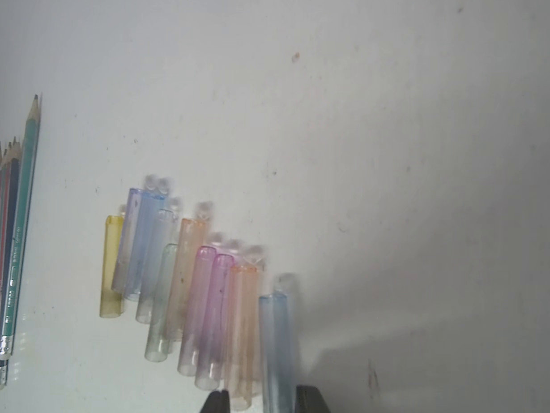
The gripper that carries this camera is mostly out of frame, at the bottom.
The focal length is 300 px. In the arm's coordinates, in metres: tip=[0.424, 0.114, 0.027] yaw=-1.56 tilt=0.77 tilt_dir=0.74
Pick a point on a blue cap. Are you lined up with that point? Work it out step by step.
Blue cap: pixel (277, 364)
Going straight down, the gripper lands at: (266, 393)
Gap right in the picture ~ 0.006 m
Gap up in the picture ~ 0.011 m
Picture right, in the arm's axes = (cos(yaw), sin(yaw)) = (cos(-1.56), sin(-1.56)) = (0.011, -1.000)
Picture up, in the arm's axes = (-sin(yaw), cos(yaw)) = (1.000, 0.011)
Move = gap right * picture right + gap up * picture up = 0.006 * (0.011, -1.000) + 0.011 * (1.000, 0.011) = (0.011, -0.006) m
New position = tip + move = (0.424, 0.114) + (0.011, -0.006) = (0.435, 0.108) m
Distance to move = sqrt(0.011**2 + (-0.006)**2) = 0.013 m
Lined up (within 0.02 m)? 0.013 < 0.02, so yes
